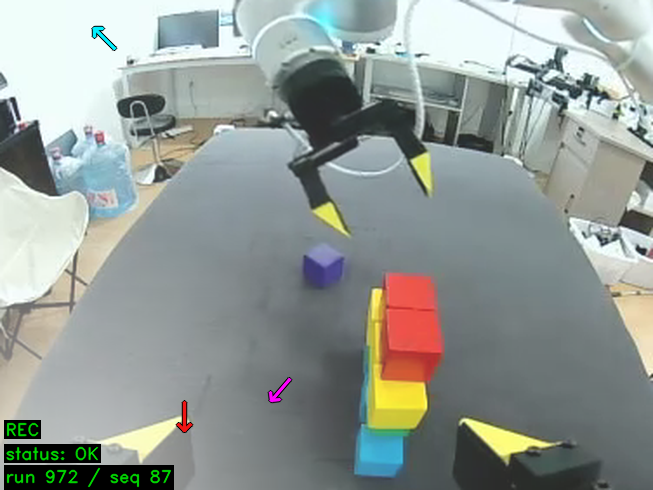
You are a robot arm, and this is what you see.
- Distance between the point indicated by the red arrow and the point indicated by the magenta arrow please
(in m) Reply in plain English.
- I'd say 0.197 m.
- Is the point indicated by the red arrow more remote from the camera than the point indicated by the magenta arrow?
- no
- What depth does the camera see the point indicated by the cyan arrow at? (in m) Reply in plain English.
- Close to 1.938 m.
